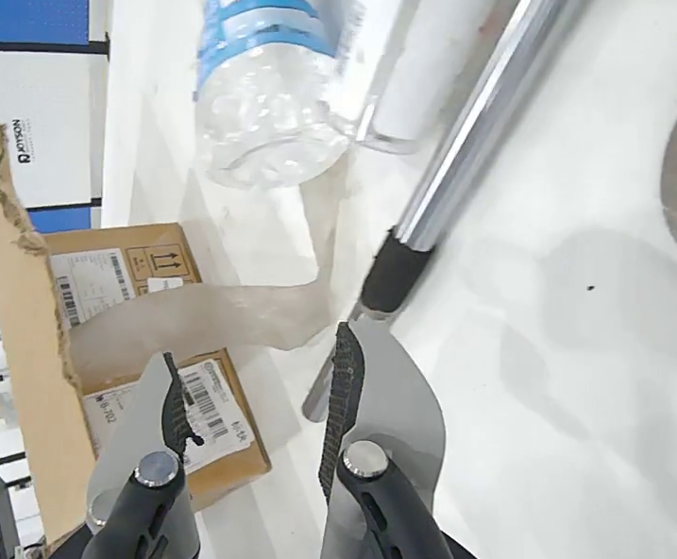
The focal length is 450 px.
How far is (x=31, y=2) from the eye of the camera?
2515mm

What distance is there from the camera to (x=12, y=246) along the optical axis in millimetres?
244

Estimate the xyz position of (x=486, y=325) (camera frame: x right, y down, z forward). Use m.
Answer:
(0.050, 0.016, 0.164)

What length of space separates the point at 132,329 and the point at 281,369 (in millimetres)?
97

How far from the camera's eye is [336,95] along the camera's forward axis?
0.159 meters

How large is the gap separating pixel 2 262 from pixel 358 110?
24.9 cm

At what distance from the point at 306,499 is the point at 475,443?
6.63 inches

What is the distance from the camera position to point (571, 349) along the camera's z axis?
5.51 inches

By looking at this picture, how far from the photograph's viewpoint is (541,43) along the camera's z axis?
13.7 centimetres

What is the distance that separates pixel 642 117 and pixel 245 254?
242 mm

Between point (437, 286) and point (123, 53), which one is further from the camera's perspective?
point (123, 53)

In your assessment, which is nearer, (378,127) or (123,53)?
(378,127)

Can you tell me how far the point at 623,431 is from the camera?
0.129 meters

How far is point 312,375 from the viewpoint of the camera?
10.54 inches

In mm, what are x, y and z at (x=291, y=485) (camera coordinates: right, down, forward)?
(-38, 149, 310)

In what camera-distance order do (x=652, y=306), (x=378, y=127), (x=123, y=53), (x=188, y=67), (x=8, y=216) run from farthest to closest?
(x=123, y=53), (x=188, y=67), (x=8, y=216), (x=378, y=127), (x=652, y=306)

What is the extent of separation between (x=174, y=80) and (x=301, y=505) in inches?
13.50

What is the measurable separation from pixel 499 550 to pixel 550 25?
6.90 inches

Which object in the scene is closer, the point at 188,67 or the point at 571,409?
the point at 571,409

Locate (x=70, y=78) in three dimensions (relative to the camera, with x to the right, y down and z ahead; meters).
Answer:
(-1.759, -1.305, 2.955)

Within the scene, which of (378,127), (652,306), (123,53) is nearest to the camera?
(652,306)

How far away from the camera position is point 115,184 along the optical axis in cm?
60.7

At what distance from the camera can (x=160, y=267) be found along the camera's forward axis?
15.07 inches
